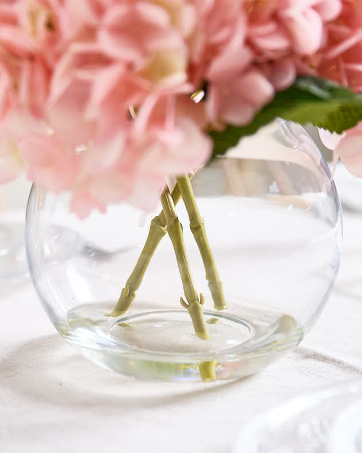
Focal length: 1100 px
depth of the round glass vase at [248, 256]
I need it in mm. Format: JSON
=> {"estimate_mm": 558}
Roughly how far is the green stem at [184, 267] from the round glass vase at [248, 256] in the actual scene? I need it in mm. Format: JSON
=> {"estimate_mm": 33}
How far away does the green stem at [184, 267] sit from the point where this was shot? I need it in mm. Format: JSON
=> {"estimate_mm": 558}
